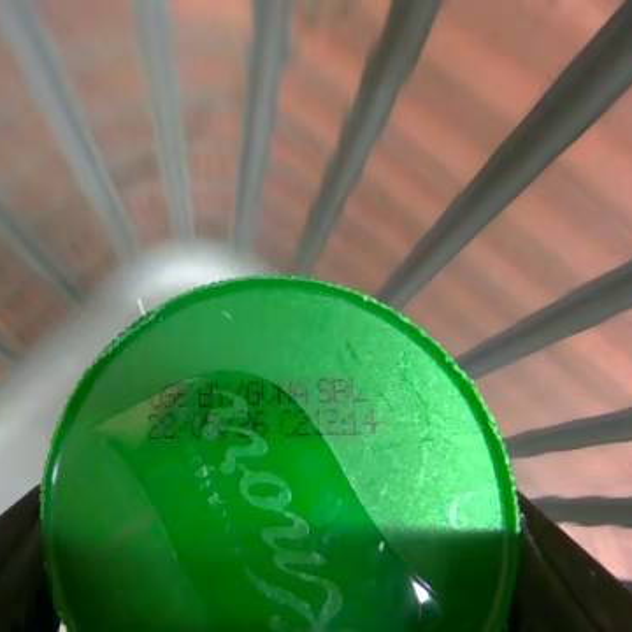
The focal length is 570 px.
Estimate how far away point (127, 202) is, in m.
0.215
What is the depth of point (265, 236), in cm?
23.6
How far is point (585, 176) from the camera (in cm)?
11.1
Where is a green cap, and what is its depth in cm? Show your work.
Location: (280, 492)
Opposite edges: (51, 454), (504, 454)
Apparent size = 504 - 51 = 453 px
True size: about 5.9 cm
Depth = focal length * true size / apparent size = 570 * 5.9 / 453 = 7.4 cm
